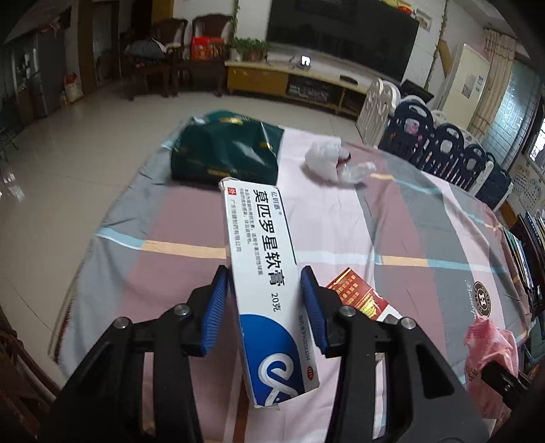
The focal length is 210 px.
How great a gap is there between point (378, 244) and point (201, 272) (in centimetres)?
23.9

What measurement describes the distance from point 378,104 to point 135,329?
1.873m

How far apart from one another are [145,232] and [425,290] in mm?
391

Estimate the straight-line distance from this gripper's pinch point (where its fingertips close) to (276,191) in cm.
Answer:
5.5

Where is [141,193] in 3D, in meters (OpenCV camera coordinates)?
(-0.177, -0.037, 0.265)

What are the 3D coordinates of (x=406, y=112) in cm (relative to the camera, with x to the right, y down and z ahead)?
(97.1, -72.5, 104.6)

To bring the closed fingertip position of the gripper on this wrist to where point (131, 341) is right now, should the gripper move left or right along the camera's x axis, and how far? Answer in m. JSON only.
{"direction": "left", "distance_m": 0.049}

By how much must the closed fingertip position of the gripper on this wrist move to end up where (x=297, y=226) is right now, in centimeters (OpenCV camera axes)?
(4.3, -2.6, 13.9)

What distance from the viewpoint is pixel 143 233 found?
22.8cm

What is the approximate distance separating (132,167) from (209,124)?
44.83 inches

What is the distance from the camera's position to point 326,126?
1735 millimetres

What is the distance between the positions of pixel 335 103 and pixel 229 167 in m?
2.142

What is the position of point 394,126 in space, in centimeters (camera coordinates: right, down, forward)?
(92.0, -64.8, 115.4)

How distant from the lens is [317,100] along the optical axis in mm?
1892

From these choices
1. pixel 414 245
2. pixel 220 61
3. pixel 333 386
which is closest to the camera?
pixel 333 386

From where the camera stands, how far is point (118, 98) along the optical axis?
1.995 m

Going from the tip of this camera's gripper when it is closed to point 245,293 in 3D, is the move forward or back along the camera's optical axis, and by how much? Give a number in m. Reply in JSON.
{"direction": "back", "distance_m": 0.029}

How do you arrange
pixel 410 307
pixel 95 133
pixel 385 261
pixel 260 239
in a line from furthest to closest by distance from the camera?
pixel 95 133 > pixel 385 261 > pixel 410 307 > pixel 260 239

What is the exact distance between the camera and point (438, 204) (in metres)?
0.369

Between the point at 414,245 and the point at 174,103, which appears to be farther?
the point at 174,103

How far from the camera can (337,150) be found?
0.309m

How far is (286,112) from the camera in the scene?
1810mm

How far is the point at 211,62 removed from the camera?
5.389 feet

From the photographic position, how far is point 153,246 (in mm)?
220

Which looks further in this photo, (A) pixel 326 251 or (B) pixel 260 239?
(A) pixel 326 251

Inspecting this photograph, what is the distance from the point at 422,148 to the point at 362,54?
4.659 ft
